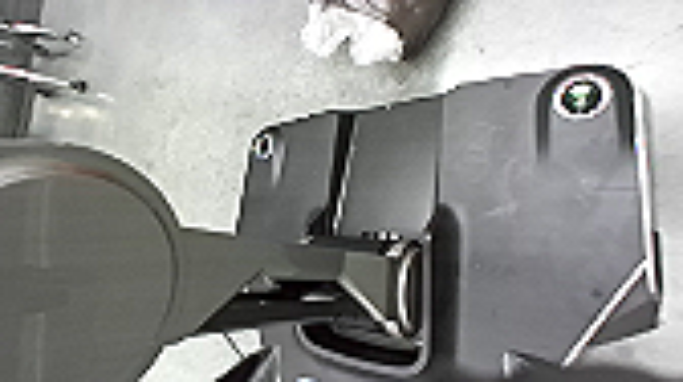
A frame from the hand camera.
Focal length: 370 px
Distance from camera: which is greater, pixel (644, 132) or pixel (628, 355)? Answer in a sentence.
I think pixel (628, 355).
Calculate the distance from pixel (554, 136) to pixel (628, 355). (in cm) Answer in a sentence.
My estimate is 42.7 cm.
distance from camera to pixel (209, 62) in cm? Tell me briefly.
Approximately 135.9 cm.
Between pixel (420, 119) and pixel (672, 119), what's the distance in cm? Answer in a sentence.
The distance is about 41.7 cm.
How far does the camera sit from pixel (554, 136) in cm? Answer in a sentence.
Its depth is about 44.7 cm.
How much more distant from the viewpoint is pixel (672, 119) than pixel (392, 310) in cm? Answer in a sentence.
It's 19.0 cm farther away.
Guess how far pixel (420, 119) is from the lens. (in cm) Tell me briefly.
Around 61.6 cm.
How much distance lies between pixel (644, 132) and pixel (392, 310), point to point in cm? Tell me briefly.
34.6 cm or so.
